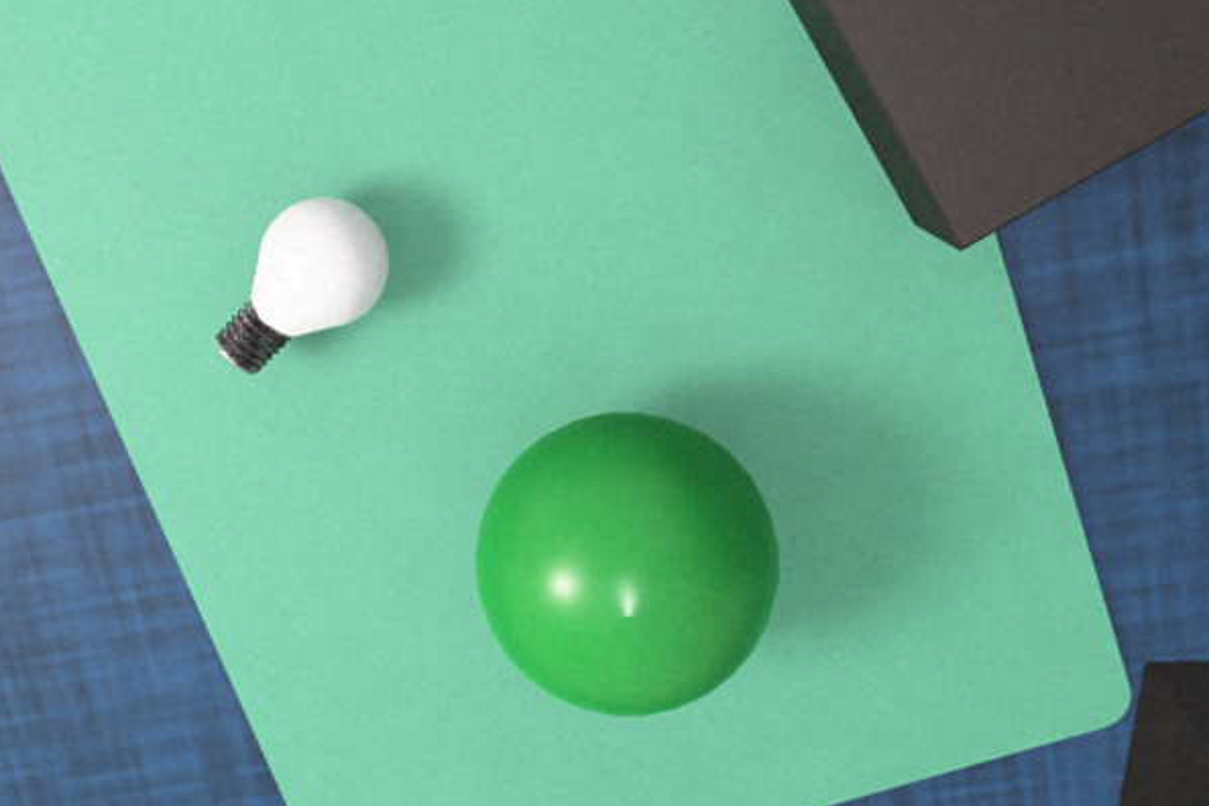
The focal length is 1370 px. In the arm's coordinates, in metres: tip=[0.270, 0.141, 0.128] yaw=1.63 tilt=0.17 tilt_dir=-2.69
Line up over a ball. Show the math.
Ball: at (627, 564)
Going straight down, the gripper lands at: (576, 288)
Error right in the picture ~ 0.011 m
Error up in the picture ~ -0.046 m
Picture right, in the arm's axes = (cos(yaw), sin(yaw)) = (cos(1.63), sin(1.63)) = (-0.059, 0.998)
Picture up, in the arm's axes = (-sin(yaw), cos(yaw)) = (-0.998, -0.059)
Move = error right * picture right + error up * picture up = 0.011 * (-0.059, 0.998) + (-0.046) * (-0.998, -0.059) = (0.045, 0.014) m
Target = tip + move = (0.270, 0.141) + (0.045, 0.014) = (0.315, 0.155) m
Length of the move = sqrt(0.045**2 + 0.014**2) = 0.047 m
Lined up to begin with (within 0.02 m)? 0.047 >= 0.02, so no
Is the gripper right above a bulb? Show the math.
Bulb: at (308, 279)
Going straight down, the gripper lands at: (576, 288)
Error right in the picture ~ -0.060 m
Error up in the picture ~ 0.009 m
Picture right, in the arm's axes = (cos(yaw), sin(yaw)) = (cos(1.63), sin(1.63)) = (-0.059, 0.998)
Picture up, in the arm's axes = (-sin(yaw), cos(yaw)) = (-0.998, -0.059)
Move = error right * picture right + error up * picture up = -0.060 * (-0.059, 0.998) + 0.009 * (-0.998, -0.059) = (-0.005, -0.060) m
Target = tip + move = (0.270, 0.141) + (-0.005, -0.060) = (0.265, 0.081) m
Length of the move = sqrt((-0.005)**2 + (-0.060)**2) = 0.060 m
Lined up (within 0.02 m)? 0.060 >= 0.02, so no
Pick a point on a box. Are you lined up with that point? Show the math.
Box: at (1059, 33)
Going straight down, the gripper lands at: (576, 288)
Error right in the picture ~ 0.096 m
Error up in the picture ~ 0.057 m
Picture right, in the arm's axes = (cos(yaw), sin(yaw)) = (cos(1.63), sin(1.63)) = (-0.059, 0.998)
Picture up, in the arm's axes = (-sin(yaw), cos(yaw)) = (-0.998, -0.059)
Move = error right * picture right + error up * picture up = 0.096 * (-0.059, 0.998) + 0.057 * (-0.998, -0.059) = (-0.063, 0.092) m
Target = tip + move = (0.270, 0.141) + (-0.063, 0.092) = (0.207, 0.233) m
Length of the move = sqrt((-0.063)**2 + 0.092**2) = 0.112 m
Lined up (within 0.02 m)? 0.112 >= 0.02, so no
